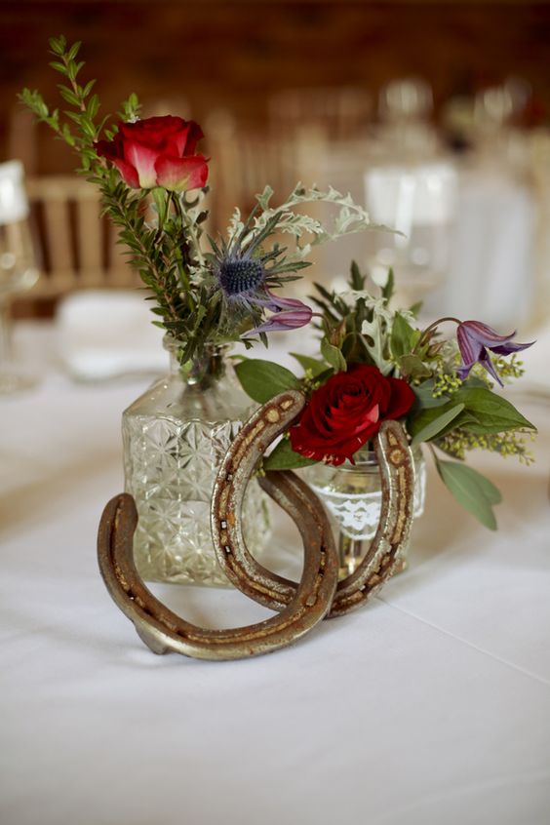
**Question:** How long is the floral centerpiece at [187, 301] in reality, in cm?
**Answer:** 30 cm.

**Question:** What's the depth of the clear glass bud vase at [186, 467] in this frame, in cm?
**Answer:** 80 cm.

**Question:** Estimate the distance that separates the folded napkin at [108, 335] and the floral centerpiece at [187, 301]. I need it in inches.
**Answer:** 20 in.

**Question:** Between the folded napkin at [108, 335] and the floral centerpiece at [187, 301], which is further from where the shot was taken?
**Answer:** The folded napkin.

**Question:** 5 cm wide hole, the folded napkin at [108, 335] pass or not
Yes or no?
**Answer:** No.

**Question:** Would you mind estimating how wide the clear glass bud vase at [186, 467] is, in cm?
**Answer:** 8 cm.

